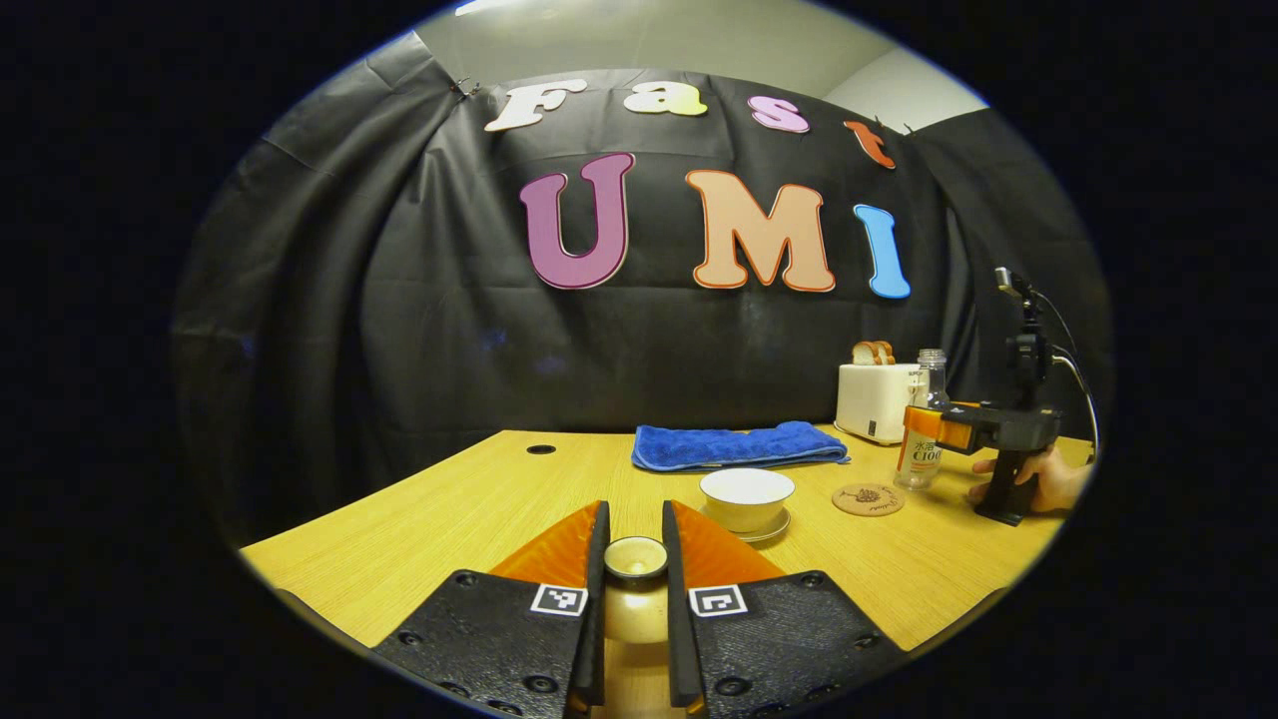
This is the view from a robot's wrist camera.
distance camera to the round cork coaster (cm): 26.6
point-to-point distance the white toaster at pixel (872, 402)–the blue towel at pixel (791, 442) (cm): 20.5
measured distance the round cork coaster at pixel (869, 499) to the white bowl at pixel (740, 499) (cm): 18.4
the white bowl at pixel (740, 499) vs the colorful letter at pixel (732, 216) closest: white bowl
